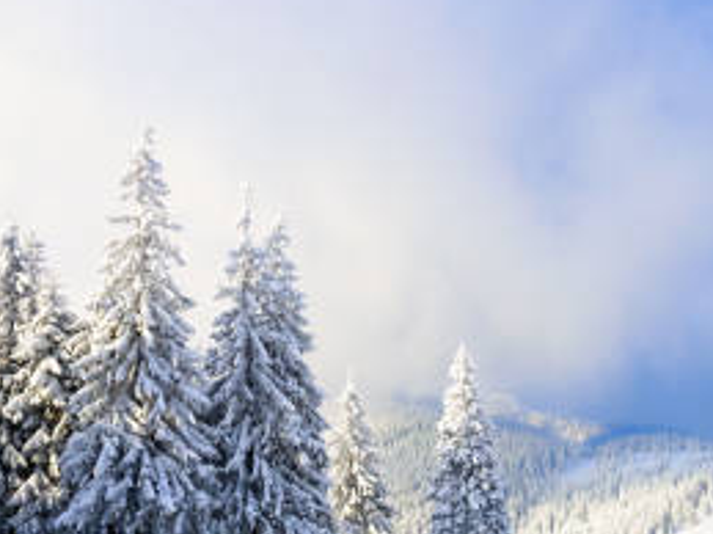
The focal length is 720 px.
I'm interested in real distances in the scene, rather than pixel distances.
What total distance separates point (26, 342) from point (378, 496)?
21.1 m

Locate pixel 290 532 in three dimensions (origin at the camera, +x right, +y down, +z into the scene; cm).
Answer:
(-272, 1121, 3058)

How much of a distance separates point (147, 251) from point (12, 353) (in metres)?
9.41

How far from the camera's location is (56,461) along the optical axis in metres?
32.8

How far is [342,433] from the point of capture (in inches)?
1825

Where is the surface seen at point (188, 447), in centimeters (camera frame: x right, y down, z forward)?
(-649, 733, 3049)

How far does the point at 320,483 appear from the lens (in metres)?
33.3

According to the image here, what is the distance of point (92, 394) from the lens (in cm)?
3059

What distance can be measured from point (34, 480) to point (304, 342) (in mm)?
12373

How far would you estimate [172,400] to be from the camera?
99.3 ft

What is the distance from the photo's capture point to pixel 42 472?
33.9m

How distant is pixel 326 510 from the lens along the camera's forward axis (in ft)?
107

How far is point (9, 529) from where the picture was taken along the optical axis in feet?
116

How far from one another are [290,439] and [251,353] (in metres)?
3.98

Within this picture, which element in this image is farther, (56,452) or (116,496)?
(56,452)

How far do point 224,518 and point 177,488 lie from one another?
315 cm

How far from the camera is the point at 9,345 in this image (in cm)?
3701

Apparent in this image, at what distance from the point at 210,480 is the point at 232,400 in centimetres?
341

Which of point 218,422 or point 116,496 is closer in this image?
point 116,496

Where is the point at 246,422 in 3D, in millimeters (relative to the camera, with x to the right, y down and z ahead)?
(-4439, 6626, 31601)
